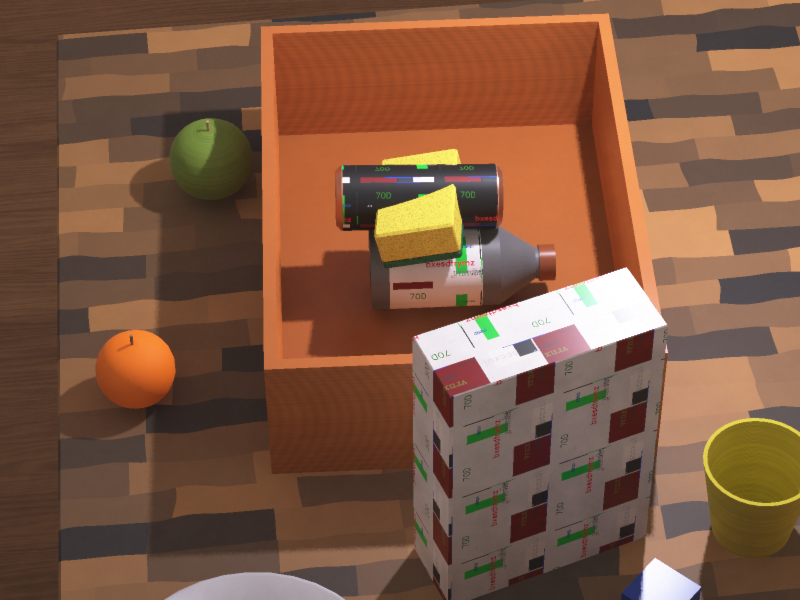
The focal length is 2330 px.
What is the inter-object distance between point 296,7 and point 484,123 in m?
1.44

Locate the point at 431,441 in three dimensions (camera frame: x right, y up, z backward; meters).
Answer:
(0.022, -0.099, -1.625)

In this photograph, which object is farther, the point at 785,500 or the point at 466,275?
the point at 466,275

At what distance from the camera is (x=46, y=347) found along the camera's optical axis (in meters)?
2.99

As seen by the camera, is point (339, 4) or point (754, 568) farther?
point (339, 4)

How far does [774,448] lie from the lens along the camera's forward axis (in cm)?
175.2

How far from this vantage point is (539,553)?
171.9 cm

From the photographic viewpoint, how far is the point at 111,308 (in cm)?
193.6

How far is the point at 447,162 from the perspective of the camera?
1890 mm

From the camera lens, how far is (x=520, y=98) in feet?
6.77

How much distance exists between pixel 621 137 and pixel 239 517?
0.44 m

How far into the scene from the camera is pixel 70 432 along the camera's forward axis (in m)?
1.84

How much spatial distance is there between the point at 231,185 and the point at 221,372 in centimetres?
19.2

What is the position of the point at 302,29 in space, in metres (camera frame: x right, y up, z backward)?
(-0.084, 0.232, -2.000)

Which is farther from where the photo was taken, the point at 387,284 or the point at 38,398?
the point at 38,398

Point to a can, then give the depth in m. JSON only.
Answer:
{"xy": [414, 183], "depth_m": 1.866}

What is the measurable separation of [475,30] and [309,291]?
272mm

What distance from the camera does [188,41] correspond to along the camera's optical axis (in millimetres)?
2178

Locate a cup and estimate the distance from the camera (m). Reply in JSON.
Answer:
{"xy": [754, 476], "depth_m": 1.773}
